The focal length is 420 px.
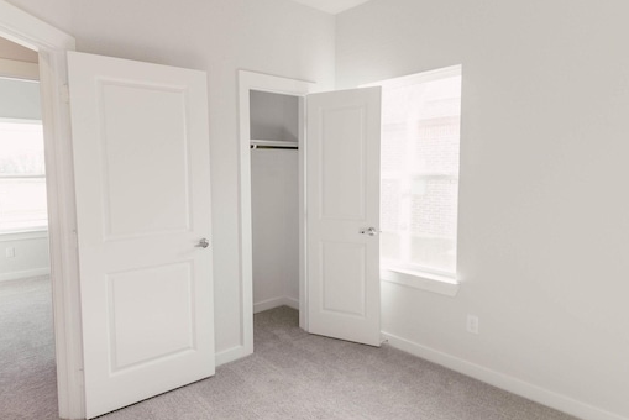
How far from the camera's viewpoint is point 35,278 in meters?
5.68

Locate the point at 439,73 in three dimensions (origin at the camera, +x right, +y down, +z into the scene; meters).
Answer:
(0.90, -0.99, 3.14)

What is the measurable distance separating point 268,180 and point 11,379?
275 centimetres

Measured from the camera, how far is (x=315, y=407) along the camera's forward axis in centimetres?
255

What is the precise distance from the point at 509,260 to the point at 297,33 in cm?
240

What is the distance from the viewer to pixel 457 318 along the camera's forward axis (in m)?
3.07

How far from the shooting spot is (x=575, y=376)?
252 centimetres

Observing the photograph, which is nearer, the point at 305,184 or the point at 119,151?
the point at 119,151

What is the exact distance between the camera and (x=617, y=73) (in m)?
2.32

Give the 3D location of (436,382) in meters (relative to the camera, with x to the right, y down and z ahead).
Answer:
(0.83, 1.18, 2.89)

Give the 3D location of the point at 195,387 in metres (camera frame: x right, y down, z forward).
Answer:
(-0.80, 1.20, 2.76)

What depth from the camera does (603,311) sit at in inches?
95.0

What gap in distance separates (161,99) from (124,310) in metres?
1.32

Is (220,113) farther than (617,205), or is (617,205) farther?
(220,113)

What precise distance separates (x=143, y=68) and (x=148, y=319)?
1546mm

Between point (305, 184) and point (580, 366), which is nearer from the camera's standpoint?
point (580, 366)

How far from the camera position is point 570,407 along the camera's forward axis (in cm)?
253

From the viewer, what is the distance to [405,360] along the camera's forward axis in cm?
324

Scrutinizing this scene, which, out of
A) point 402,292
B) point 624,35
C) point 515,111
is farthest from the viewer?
point 402,292

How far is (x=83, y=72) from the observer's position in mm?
2274

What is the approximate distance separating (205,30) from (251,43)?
15.4 inches

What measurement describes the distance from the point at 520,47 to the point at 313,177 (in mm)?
1746

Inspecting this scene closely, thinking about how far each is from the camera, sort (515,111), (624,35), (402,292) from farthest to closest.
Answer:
1. (402,292)
2. (515,111)
3. (624,35)
